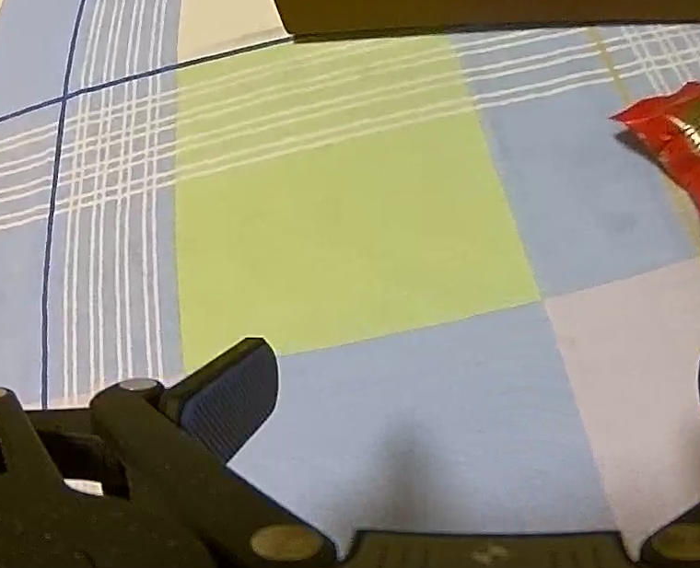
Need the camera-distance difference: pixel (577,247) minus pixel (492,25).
-0.053 m
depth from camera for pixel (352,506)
0.246 m
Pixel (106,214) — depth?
0.324 m
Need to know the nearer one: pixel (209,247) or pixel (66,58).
pixel (209,247)
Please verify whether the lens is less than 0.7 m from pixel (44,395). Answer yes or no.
yes
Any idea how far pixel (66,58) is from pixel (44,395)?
0.204 m
